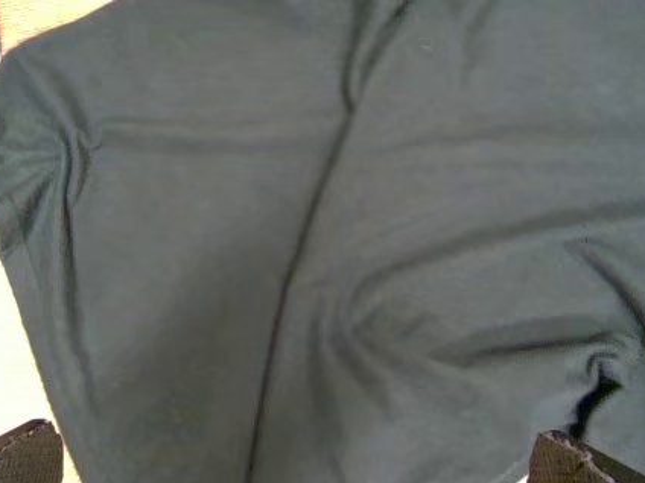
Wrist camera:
[request] Looking at this frame, should the TCP go left to align with the fabric at (385, 225)?
[reply] no
[request] Along the approach vector, what's the offset from the TCP to the fabric at (385, 225)? Reply in plain English.
[reply] The along-axis distance from the fingertips to the fabric at (385, 225) works out to 24.9cm.
